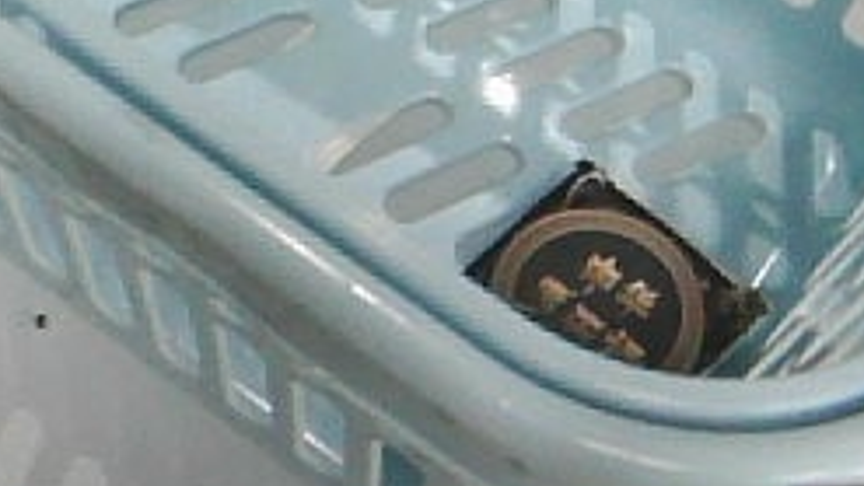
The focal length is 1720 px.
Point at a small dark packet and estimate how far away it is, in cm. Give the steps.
Position in the image: (592, 263)
Edges: (527, 216), (715, 362)
Apparent size = √((715 − 527)² + (362 − 216)²) = 238 px
Real size ≈ 5.3 cm
Depth = focal length × real size / apparent size = 1720 × 5.3 / 238 = 38.3 cm
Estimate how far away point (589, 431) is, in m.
0.21
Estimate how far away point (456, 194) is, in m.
0.43
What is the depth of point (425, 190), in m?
0.43
